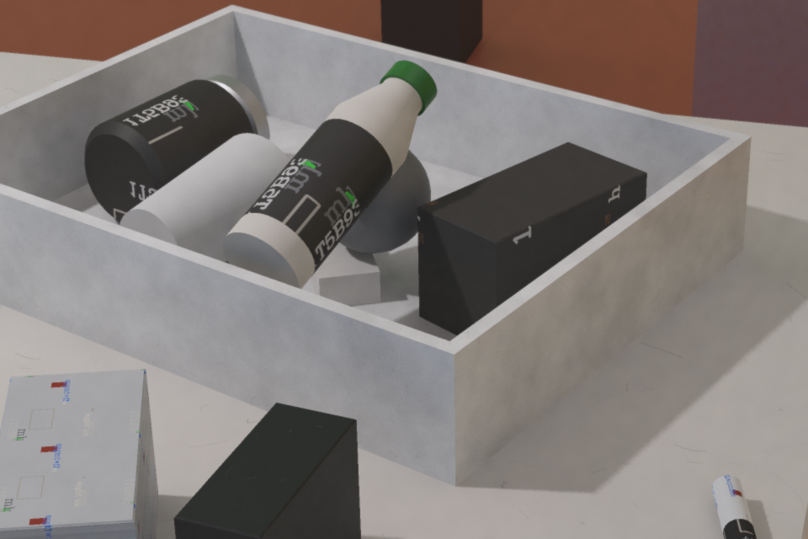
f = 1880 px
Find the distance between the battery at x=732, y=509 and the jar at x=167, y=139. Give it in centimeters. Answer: 43.7 cm or so.
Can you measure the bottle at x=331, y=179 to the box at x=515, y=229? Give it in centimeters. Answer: ~10.2 cm
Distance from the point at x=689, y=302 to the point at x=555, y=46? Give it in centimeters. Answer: Looks like 263.4 cm.
